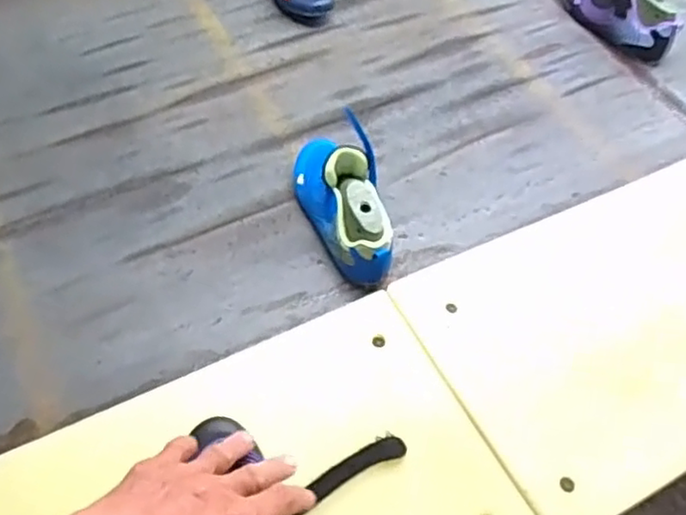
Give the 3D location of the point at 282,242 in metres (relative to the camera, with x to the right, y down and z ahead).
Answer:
(-0.067, -0.017, 0.748)

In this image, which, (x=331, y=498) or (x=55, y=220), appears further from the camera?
(x=55, y=220)

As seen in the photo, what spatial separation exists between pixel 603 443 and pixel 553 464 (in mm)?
51

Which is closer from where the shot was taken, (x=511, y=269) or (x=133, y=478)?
(x=133, y=478)

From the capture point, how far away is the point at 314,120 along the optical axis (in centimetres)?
86.8

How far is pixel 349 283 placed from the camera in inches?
27.96

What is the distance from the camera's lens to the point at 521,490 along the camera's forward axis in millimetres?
535

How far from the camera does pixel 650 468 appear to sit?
0.558 metres

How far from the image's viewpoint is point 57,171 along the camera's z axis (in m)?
0.795

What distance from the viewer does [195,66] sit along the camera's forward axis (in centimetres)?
93.8

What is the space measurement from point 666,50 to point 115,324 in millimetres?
845

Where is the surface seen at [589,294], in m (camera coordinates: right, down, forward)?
(0.237, 0.036, 0.646)

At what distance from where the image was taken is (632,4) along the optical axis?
96.3cm

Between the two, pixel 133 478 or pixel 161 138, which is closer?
pixel 133 478

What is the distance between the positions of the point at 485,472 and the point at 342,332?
0.173 meters

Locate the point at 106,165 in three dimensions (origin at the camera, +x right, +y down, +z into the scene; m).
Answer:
(-0.286, -0.111, 0.809)

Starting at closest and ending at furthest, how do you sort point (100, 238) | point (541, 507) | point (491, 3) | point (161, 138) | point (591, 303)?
1. point (541, 507)
2. point (591, 303)
3. point (100, 238)
4. point (161, 138)
5. point (491, 3)

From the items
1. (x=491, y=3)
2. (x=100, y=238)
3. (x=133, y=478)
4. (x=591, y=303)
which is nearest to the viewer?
(x=133, y=478)

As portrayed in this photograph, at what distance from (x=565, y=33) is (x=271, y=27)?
1.466 feet

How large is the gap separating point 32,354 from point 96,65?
458 millimetres

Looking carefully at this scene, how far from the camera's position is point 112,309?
0.681 meters

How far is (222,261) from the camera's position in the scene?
0.729 meters

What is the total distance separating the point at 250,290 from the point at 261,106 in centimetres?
28.9
